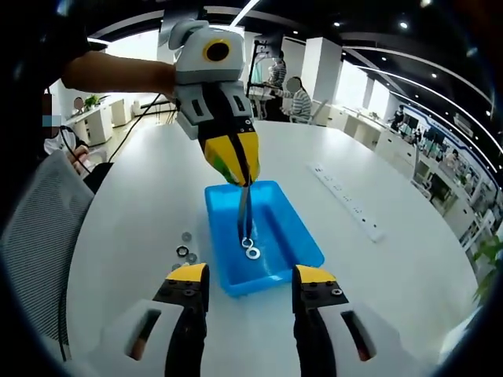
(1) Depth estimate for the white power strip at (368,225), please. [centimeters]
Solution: 29.7 cm
